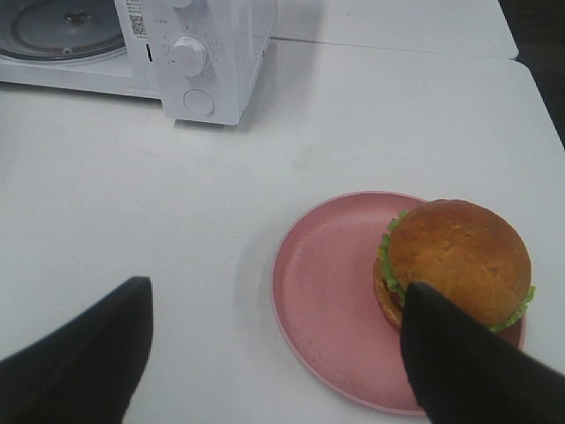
How far sideways must you move the gripper to be aligned with the pink plate @ (327, 292)? A rough figure will do.
Answer:
4 cm to the right
How far to the left or right of where the gripper is pointing is the burger @ (459, 266)? A rough figure will do.
Answer:
13 cm to the right
Please tell me the depth of the burger @ (459, 266) as seen from the camera. A rough figure will do.
Answer:
31 cm
Along the direction of approach, how far does the pink plate @ (327, 292) lie ahead of the tips? A rough figure will do.
Answer:
24 cm
